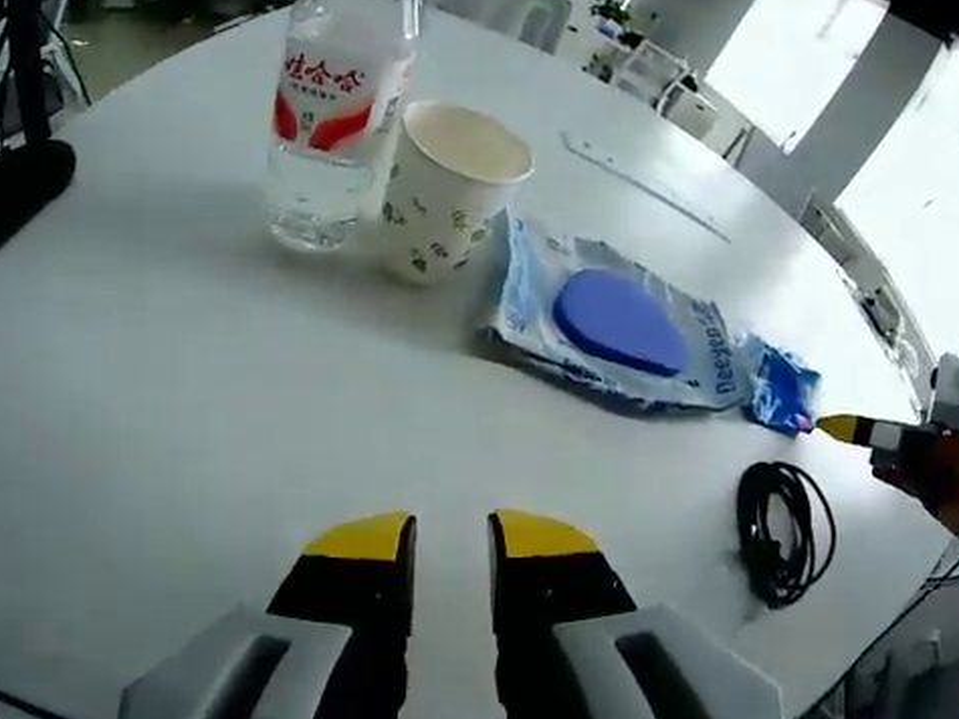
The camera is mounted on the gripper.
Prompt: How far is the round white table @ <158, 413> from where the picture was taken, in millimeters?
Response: 136 mm

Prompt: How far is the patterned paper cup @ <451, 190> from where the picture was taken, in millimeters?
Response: 170 mm

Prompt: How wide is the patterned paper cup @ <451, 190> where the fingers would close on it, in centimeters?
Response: 5.5 cm

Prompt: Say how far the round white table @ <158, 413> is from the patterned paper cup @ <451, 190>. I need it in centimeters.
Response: 15.0 cm

